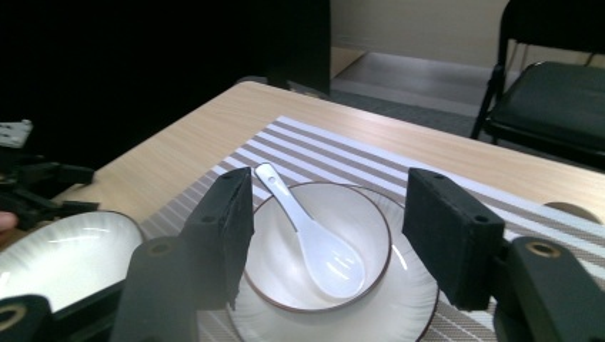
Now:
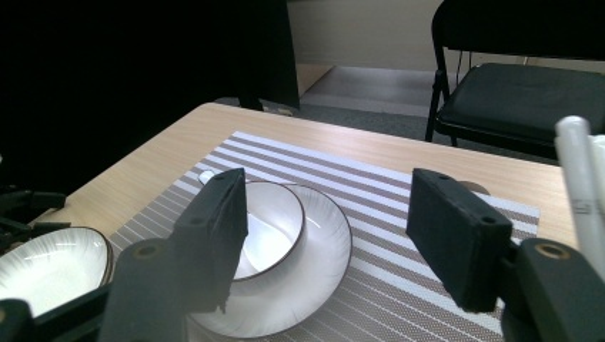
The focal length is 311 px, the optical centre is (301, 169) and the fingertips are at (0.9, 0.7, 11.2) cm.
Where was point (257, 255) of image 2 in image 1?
[323, 275]
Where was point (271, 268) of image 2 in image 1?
[354, 302]
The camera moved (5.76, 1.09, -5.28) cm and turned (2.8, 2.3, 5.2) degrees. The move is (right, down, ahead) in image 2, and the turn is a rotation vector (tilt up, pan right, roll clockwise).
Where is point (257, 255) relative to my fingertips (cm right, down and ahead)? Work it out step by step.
In image 1: (323, 275)
Lens distortion: small
Without the rotation = (323, 275) rotated by (-2.8, -2.3, -5.2) degrees = (321, 290)
Parallax in x = 321 - 257 = 64 px
Pixels from centre = 321 - 301 = 20 px
Depth = (focal length × move right - pixels from centre × move ahead) / parallax = (311 × 5.76 - 20 × (-5.28)) / 64 = (1791.36 - (-105.6)) / 64 = 1896.96 / 64 = 29.6 cm
Right of the camera = (x - centre x) × depth / focal length = (257 - 301) × 29.6 / 311 = -4.2 cm
Down from the camera = (y - centre y) × depth / focal length = (255 - 169) × 29.6 / 311 = 8.2 cm
From the fingertips = (right, down, depth) - fingertips = (-4.2, 8.2, 29.6) - (0.9, 0.7, 11.2) = (-5.1, 7.5, 18.4) cm
If I closed now, would that point be between the fingertips? no
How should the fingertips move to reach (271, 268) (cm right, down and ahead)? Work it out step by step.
In image 1: (354, 302)
Lens distortion: small
Without the rotation = (354, 302) rotated by (-2.8, -2.3, -5.2) degrees = (355, 314)
Parallax in x = 355 - 271 = 84 px
Pixels from centre = 355 - 301 = 54 px
Depth = (focal length × move right - pixels from centre × move ahead) / parallax = (311 × 5.76 - 54 × (-5.28)) / 84 = (1791.36 - (-285.12)) / 84 = 2076.48 / 84 = 24.7 cm
Right of the camera = (x - centre x) × depth / focal length = (271 - 301) × 24.7 / 311 = -2.4 cm
Down from the camera = (y - centre y) × depth / focal length = (268 - 169) × 24.7 / 311 = 7.9 cm
From the fingertips = (right, down, depth) - fingertips = (-2.4, 7.9, 24.7) - (0.9, 0.7, 11.2) = (-3.3, 7.2, 13.5) cm
If I closed now, would that point be between the fingertips? no
